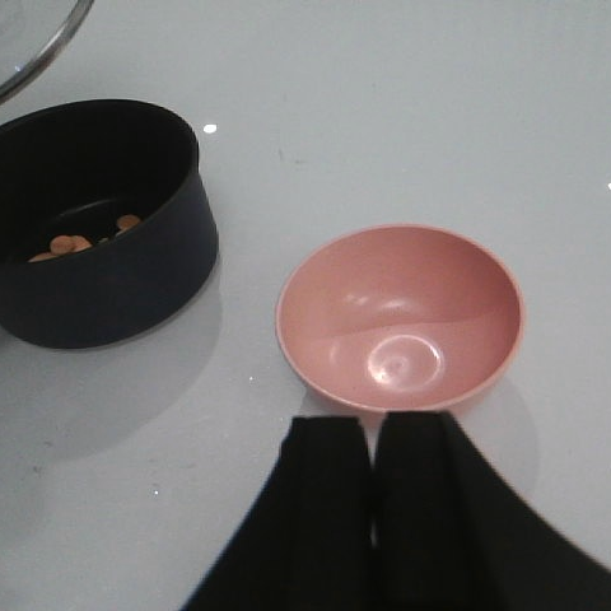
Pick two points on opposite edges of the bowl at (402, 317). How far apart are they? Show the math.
True size ≈ 13.7 cm
Edges: (276, 322), (523, 313)
Size in the image = √((523 − 276)² + (322 − 313)²) = 247 px
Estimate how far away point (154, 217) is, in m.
0.382
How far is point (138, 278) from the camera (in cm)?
39.2
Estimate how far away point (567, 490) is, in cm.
32.8
